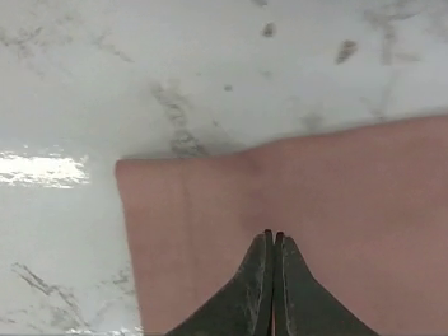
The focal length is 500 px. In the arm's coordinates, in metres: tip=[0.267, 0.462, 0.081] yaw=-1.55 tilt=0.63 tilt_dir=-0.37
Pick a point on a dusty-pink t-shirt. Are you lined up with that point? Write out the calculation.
Dusty-pink t-shirt: pixel (423, 206)
Where the gripper would land if lowered straight down: (234, 187)
Gap right in the picture ≈ 0.090 m
Gap up in the picture ≈ -0.018 m
Picture right, in the arm's axes = (cos(yaw), sin(yaw)) = (cos(-1.55), sin(-1.55)) = (0.021, -1.000)
Picture up, in the arm's axes = (-sin(yaw), cos(yaw)) = (1.000, 0.021)
Move = gap right × picture right + gap up × picture up = 0.090 × (0.021, -1.000) + (-0.018) × (1.000, 0.021) = (-0.016, -0.090) m
Target = tip + move = (0.267, 0.462) + (-0.016, -0.090) = (0.251, 0.372) m
Distance to move = √((-0.016)² + (-0.090)²) = 0.091 m
Lined up (within 0.02 m)? 0.091 ≥ 0.02, so no
